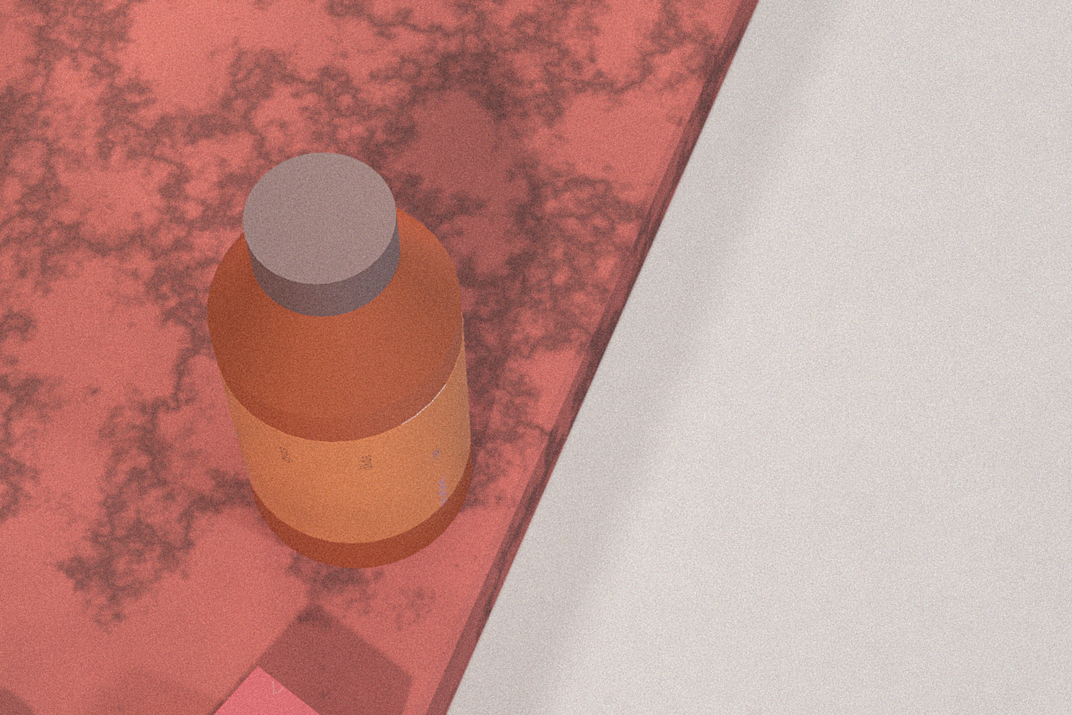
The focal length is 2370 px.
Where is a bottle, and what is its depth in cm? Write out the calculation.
Position in the image: (343, 364)
Edges: (224, 389), (462, 330)
Size in the image = sqrt((462 - 224)^2 + (389 - 330)^2) = 245 px
Real size ≈ 5.1 cm
Depth = focal length * real size / size in the image = 2370 * 5.1 / 245 = 49.3 cm
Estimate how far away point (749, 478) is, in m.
1.470
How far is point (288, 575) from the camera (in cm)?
55.1
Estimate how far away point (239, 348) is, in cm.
48.2
